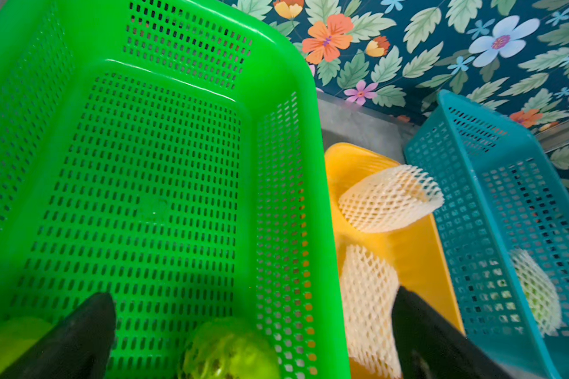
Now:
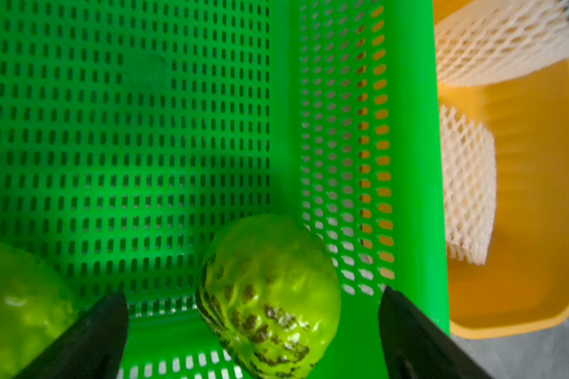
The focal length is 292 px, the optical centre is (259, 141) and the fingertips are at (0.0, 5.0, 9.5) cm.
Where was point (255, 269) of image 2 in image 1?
[221, 347]
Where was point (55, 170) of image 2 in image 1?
[77, 277]
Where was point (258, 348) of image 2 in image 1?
out of view
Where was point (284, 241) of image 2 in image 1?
[242, 331]
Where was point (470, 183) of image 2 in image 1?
[380, 305]
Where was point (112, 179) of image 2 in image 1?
[117, 286]
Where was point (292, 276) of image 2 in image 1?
[246, 353]
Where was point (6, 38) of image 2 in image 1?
[67, 182]
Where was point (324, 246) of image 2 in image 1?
[271, 344]
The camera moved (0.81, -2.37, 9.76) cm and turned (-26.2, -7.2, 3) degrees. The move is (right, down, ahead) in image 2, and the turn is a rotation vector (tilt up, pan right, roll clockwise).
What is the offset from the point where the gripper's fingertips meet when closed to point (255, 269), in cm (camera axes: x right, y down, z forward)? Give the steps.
In image 1: (221, 347)
Lens distortion: small
Without the rotation = (221, 347) rotated by (26.2, 7.2, -3) degrees = (268, 187)
Shift in y = 187 - 269 = -82 px
Pixels from centre = 187 - 141 = 46 px
Depth = (focal length × move down - pixels from centre × move ahead) / shift = (292 × (-2.37) - 46 × 9.76) / (-82) = (-692.04 - 448.96) / (-82) = -1141 / (-82) = 13.9 cm
Right of the camera ≈ -0.2 cm
Down from the camera ≈ 5.7 cm
From the fingertips = (right, down, depth) - fingertips = (-0.2, 5.7, 13.9) - (0.0, 5.0, 9.5) = (-0.2, 0.7, 4.4) cm
Is that point where the fingertips would close? no
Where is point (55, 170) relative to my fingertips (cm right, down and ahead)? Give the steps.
In image 1: (77, 277)
Lens distortion: small
Without the rotation = (77, 277) rotated by (26.2, 7.2, -3) degrees = (142, 138)
Shift in x = 142 - 55 = 87 px
Pixels from centre = 142 - 259 = -117 px
Depth = (focal length × move right - pixels from centre × move ahead) / shift = (292 × 0.81 - (-117) × 9.76) / 87 = (236.52 - (-1141.92)) / 87 = 1378.44 / 87 = 15.8 cm
Right of the camera = (x - centre x) × depth / focal length = (55 - 259) × 15.8 / 292 = -11.0 cm
Down from the camera = (y - centre y) × depth / focal length = (170 - 141) × 15.8 / 292 = 1.6 cm
From the fingertips = (right, down, depth) - fingertips = (-11.0, 1.6, 15.8) - (0.0, 5.0, 9.5) = (-11.0, -3.4, 6.3) cm
Is that point where the fingertips would close? no
